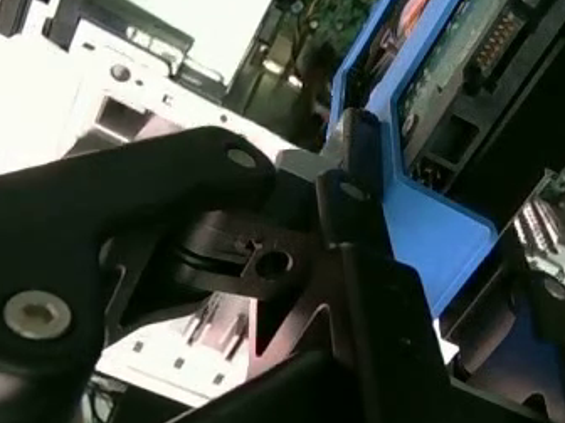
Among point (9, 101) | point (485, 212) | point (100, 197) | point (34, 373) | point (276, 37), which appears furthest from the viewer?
point (9, 101)

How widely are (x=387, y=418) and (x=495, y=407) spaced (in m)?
0.03

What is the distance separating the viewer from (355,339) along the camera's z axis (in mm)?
81

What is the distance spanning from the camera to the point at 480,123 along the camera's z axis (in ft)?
0.43

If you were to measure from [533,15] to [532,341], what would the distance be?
0.06 m

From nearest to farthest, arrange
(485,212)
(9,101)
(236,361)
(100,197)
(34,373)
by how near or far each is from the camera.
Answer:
(34,373), (100,197), (485,212), (9,101), (236,361)

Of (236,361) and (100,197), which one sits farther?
(236,361)

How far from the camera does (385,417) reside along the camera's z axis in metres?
0.07

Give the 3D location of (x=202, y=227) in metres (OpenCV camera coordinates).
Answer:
(-0.012, 0.003, 0.105)

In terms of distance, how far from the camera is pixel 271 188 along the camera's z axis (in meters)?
0.12

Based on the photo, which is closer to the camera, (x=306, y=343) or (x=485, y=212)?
(x=306, y=343)

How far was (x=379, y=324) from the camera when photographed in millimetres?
84

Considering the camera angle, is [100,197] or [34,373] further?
[100,197]

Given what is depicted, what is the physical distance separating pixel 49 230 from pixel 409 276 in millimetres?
48

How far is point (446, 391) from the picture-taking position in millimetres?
78

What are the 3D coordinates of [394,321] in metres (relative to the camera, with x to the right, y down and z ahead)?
(0.015, 0.014, 0.086)

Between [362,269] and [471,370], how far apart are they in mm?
45

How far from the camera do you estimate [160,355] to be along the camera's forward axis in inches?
24.76

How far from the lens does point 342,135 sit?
149 millimetres

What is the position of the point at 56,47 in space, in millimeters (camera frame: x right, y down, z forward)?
(-99, -72, 310)

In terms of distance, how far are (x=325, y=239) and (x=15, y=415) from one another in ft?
0.17

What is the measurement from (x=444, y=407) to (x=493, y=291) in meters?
0.06

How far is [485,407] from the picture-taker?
8.6 cm
